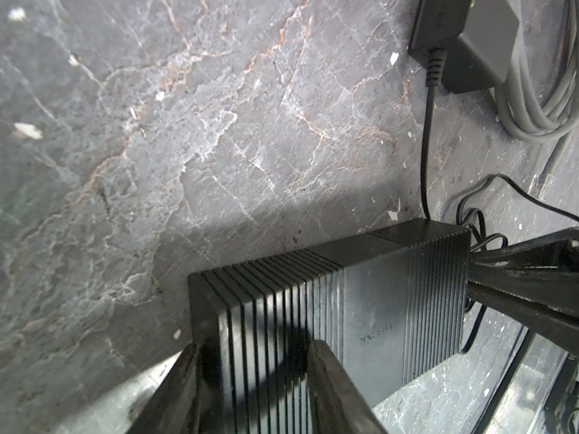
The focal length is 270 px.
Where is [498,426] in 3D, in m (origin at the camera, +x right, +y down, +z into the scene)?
(0.204, 0.194, 0.311)

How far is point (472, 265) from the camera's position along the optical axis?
185 millimetres

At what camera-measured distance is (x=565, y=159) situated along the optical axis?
1.030 feet

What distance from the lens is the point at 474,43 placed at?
0.136 meters

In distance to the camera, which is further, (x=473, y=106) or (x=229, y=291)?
(x=473, y=106)

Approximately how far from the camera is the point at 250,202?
107mm

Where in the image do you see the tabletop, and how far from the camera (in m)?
(77, 163), 0.072 m

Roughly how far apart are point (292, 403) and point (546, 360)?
41.9 centimetres

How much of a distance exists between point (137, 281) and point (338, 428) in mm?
69

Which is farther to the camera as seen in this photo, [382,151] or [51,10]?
[382,151]

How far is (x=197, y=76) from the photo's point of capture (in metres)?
0.088

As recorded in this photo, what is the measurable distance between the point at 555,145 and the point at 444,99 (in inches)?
7.63

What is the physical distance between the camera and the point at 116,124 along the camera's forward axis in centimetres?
7.6

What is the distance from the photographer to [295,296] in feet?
0.304

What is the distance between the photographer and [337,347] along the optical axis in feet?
0.349

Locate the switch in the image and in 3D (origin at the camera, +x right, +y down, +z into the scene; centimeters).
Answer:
(366, 307), at (2.9, 3.3, 11.4)

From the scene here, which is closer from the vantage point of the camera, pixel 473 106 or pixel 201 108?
pixel 201 108

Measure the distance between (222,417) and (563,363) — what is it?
20.51 inches

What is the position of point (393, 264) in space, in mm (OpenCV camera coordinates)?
(42, 18, 121)
